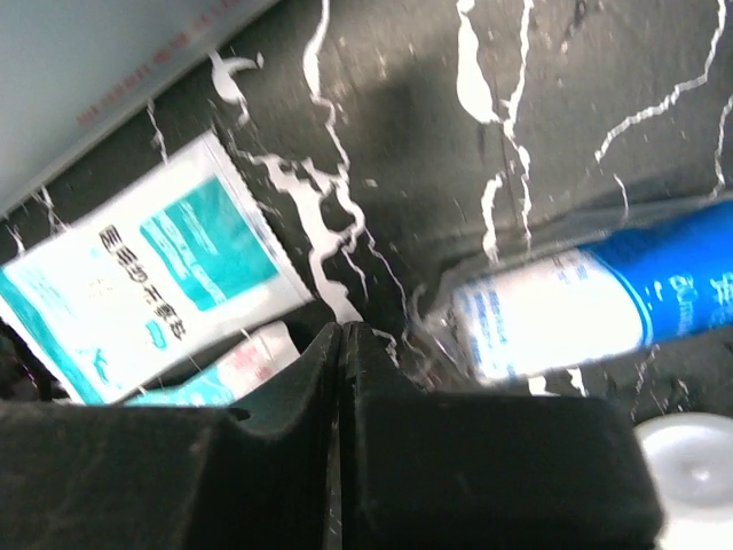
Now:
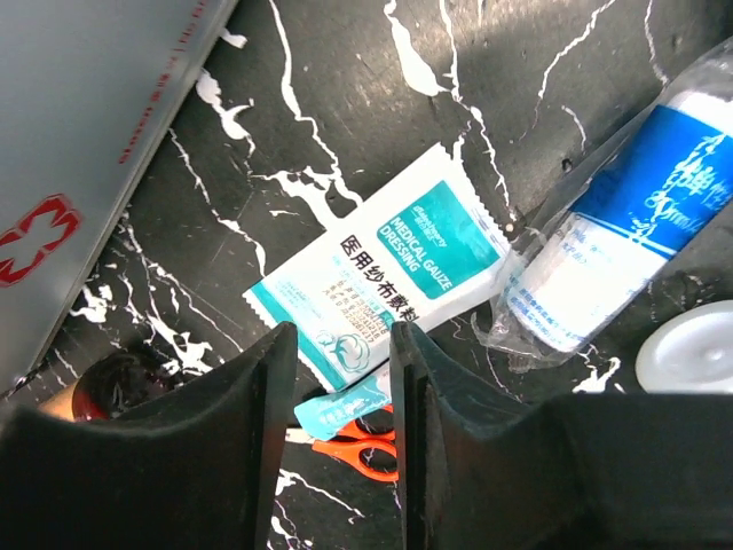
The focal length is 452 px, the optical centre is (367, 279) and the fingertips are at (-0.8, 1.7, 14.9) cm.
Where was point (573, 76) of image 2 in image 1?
[635, 146]
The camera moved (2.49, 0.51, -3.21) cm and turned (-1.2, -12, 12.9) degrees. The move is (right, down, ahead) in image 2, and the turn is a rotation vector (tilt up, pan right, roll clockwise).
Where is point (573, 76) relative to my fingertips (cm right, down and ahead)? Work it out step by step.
Same point in image 1: (635, 146)
Lens distortion: small
With the camera's turn undone = (635, 146) rotated by (1.2, 12, -12.9) degrees = (739, 35)
Shift in x = 739 - 573 = 166 px
Pixels from centre = 739 - 367 = 372 px
Depth = (focal length * move right - pixels from centre * move ahead) / shift = (452 * 2.49 - 372 * (-3.21)) / 166 = (1125.48 - (-1194.12)) / 166 = 2319.6 / 166 = 14.0 cm
Right of the camera: about 6.5 cm
Down from the camera: about -6.4 cm
From the fingertips = (right, down, depth) - fingertips = (6.5, -6.4, 14.0) - (-0.8, 1.7, 14.9) = (7.3, -8.1, -0.9) cm
Is that point where the fingertips would close? no
